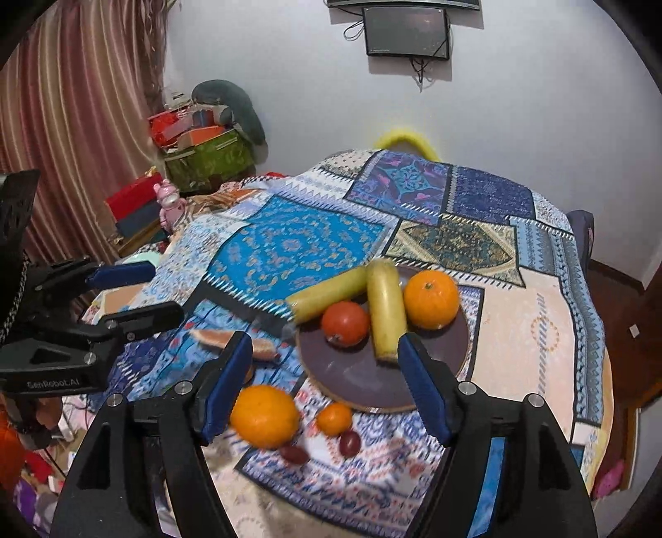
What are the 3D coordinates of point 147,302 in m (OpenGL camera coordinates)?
(-0.302, -0.049, -0.365)

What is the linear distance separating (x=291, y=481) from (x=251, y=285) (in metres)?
0.268

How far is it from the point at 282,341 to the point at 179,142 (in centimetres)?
149.2

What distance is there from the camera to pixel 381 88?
102.8 cm

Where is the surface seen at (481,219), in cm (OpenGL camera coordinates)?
(32.7, 11.3, -44.8)

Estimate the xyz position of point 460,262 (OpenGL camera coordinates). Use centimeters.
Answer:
(22.6, 1.9, -37.7)

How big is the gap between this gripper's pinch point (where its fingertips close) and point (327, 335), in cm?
14.1

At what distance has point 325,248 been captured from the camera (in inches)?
15.86

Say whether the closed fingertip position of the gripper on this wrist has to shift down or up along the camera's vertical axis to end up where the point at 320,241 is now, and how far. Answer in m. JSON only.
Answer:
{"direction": "up", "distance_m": 0.091}

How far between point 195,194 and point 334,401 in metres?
1.524

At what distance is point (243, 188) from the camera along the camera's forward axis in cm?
97.7

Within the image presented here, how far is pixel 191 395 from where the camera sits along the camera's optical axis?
0.069 meters

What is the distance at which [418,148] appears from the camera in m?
1.159

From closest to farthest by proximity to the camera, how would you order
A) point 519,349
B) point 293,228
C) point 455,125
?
point 519,349 < point 293,228 < point 455,125

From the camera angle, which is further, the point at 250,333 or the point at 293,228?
the point at 293,228

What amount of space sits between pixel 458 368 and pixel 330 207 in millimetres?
384

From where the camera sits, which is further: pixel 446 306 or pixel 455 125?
pixel 455 125

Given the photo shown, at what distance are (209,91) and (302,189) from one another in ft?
4.456

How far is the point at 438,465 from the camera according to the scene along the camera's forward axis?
0.173m

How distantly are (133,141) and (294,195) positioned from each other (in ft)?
4.844

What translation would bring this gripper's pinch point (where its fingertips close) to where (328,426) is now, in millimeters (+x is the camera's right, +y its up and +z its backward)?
(4, -98, -68)

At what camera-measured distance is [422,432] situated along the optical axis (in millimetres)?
198

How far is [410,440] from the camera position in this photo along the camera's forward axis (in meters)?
0.194

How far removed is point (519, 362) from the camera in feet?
0.744

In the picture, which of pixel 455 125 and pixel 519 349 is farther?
pixel 455 125

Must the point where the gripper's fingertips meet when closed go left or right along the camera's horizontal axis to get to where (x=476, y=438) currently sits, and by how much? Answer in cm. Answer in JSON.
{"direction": "right", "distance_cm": 4.0}

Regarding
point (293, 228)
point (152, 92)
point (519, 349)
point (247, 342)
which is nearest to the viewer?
point (247, 342)
